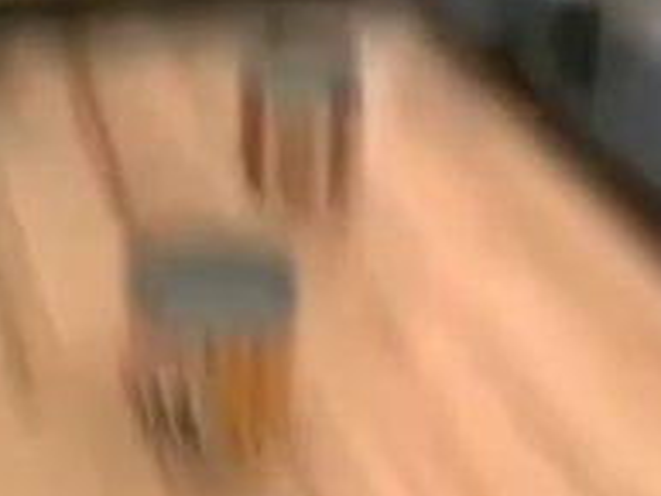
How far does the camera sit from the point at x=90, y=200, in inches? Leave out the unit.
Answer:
20.9
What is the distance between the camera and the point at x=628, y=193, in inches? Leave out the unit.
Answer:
22.7
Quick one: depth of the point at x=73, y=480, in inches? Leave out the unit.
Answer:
14.8
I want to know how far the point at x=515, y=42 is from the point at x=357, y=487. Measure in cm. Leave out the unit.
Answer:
37.6
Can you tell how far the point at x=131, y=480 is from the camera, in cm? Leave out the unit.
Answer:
38.0
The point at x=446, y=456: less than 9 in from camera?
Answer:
No.
